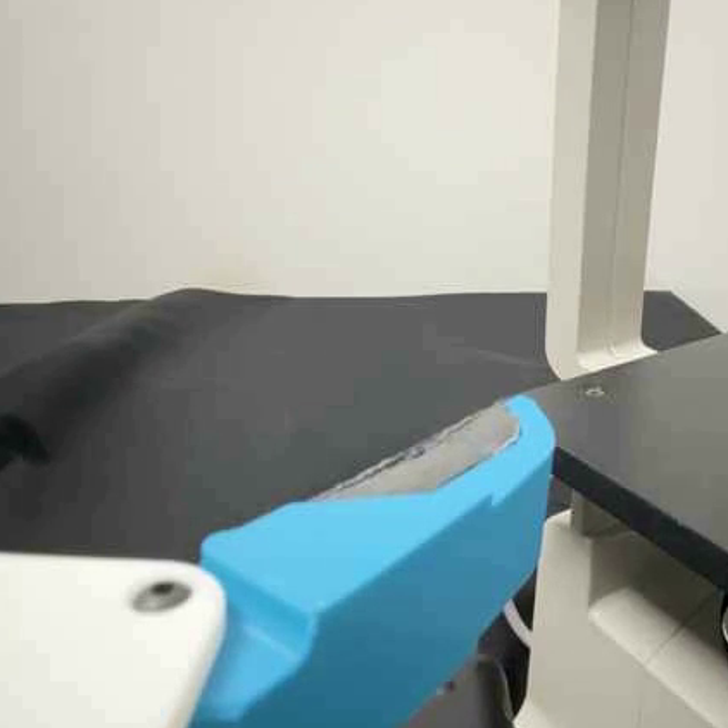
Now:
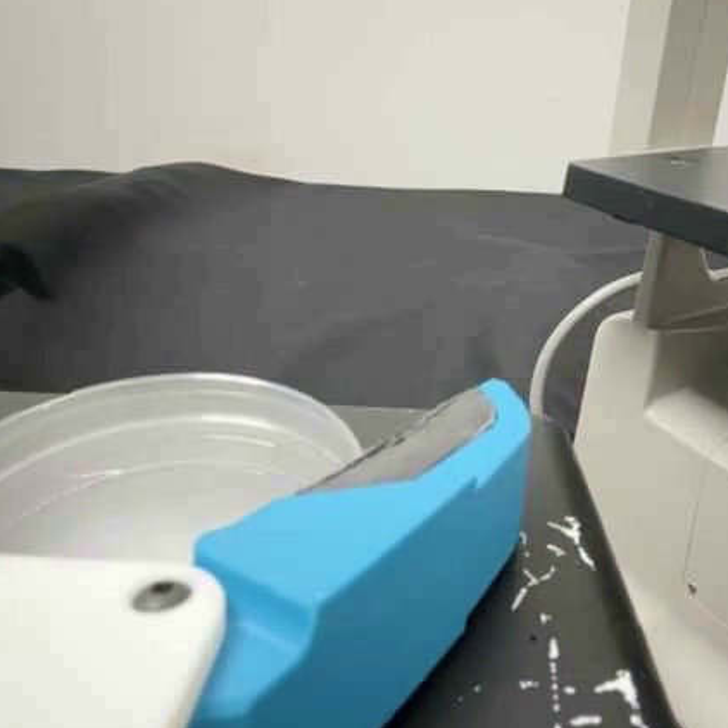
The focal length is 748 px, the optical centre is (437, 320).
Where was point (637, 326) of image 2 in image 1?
[574, 533]
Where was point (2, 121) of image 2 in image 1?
[6, 261]
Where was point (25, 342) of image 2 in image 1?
[24, 517]
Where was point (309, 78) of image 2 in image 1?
[296, 203]
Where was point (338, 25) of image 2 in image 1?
[320, 154]
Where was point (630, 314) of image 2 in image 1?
[568, 519]
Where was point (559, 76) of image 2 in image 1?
[532, 186]
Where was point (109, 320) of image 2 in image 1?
[105, 483]
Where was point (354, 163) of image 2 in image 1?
[343, 277]
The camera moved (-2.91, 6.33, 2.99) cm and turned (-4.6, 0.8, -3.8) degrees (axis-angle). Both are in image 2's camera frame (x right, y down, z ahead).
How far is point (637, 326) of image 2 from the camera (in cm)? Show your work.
Same point in image 1: (574, 533)
Lens distortion: small
With the camera's turn undone = (574, 533) rotated by (4.6, -0.8, 3.8) degrees = (549, 477)
Shift in y = 477 - 326 = 151 px
Pixels from centre = 477 - 320 = 157 px
Depth = (focal length × move down - pixels from centre × move ahead) / shift = (748 × 6.33 - 157 × 2.99) / 151 = (4734.84 - 469.43) / 151 = 4265.41 / 151 = 28.2 cm
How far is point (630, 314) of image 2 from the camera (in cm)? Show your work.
Same point in image 1: (568, 519)
Lens distortion: small
With the camera's turn undone = (568, 519) rotated by (4.6, -0.8, 3.8) degrees = (544, 463)
Shift in y = 463 - 314 = 149 px
Pixels from centre = 463 - 320 = 143 px
Depth = (focal length × move down - pixels from centre × move ahead) / shift = (748 × 6.33 - 143 × 2.99) / 149 = (4734.84 - 427.57) / 149 = 4307.27 / 149 = 28.9 cm
